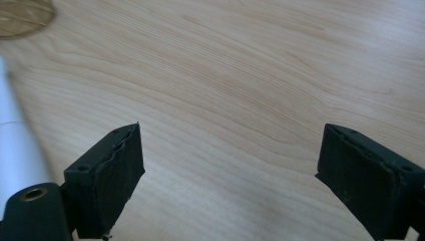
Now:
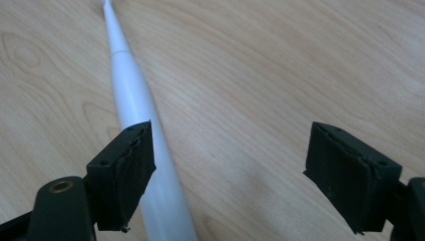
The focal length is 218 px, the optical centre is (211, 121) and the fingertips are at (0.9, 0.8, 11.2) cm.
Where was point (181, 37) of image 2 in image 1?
[90, 95]
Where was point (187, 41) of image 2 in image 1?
[97, 98]
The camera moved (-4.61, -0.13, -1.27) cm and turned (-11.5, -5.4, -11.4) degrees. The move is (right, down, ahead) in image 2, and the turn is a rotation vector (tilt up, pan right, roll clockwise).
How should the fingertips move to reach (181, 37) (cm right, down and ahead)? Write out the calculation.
Match in image 1: (90, 95)
Lens distortion: small
Corrected for the turn = (90, 95) rotated by (11.5, 5.4, 11.4) degrees = (122, 29)
Disparity in x = 122 - 181 = -59 px
Pixels from centre = 122 - 211 = -89 px
Depth = (focal length * move right - pixels from centre * move ahead) / disparity = (218 * (-4.61) - (-89) * (-1.27)) / (-59) = (-1004.98 - 113.03) / (-59) = -1118.01 / (-59) = 18.9 cm
Right of the camera = (x - centre x) * depth / focal length = (181 - 211) * 18.9 / 218 = -2.6 cm
Down from the camera = (y - centre y) * depth / focal length = (37 - 121) * 18.9 / 218 = -7.3 cm
Offset = (right, down, depth) - fingertips = (-2.6, -7.3, 18.9) - (0.9, 0.8, 11.2) = (-3.5, -8.1, 7.7) cm
Would the fingertips close on that exact spot? no
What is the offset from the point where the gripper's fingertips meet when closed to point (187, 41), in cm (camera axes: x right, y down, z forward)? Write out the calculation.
Match in image 1: (97, 98)
Lens distortion: small
Corrected for the turn = (97, 98) rotated by (11.5, 5.4, 11.4) degrees = (128, 34)
Disparity in x = 128 - 187 = -59 px
Pixels from centre = 128 - 211 = -83 px
Depth = (focal length * move right - pixels from centre * move ahead) / disparity = (218 * (-4.61) - (-83) * (-1.27)) / (-59) = (-1004.98 - 105.41) / (-59) = -1110.39 / (-59) = 18.8 cm
Right of the camera = (x - centre x) * depth / focal length = (187 - 211) * 18.8 / 218 = -2.1 cm
Down from the camera = (y - centre y) * depth / focal length = (41 - 121) * 18.8 / 218 = -6.9 cm
Offset = (right, down, depth) - fingertips = (-2.1, -6.9, 18.8) - (0.9, 0.8, 11.2) = (-3.0, -7.7, 7.6) cm
Would the fingertips close on that exact spot? no
